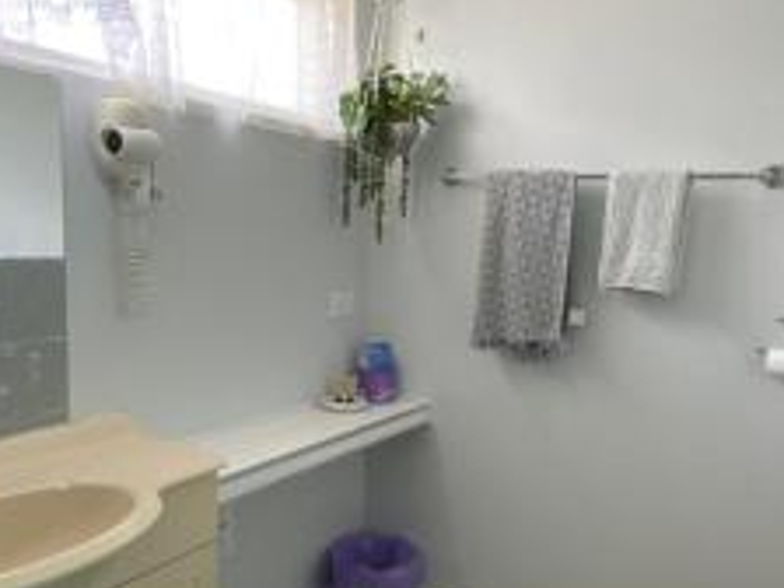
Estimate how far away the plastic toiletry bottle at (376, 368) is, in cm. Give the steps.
Opposite edges: (376, 339), (376, 405)
Physical size ~ 22.7 cm
Size in pixels = 405 - 339 = 66 px
Focal length ~ 680 px
Depth = focal length * physical size / size in pixels = 680 * 22.7 / 66 = 233.9 cm
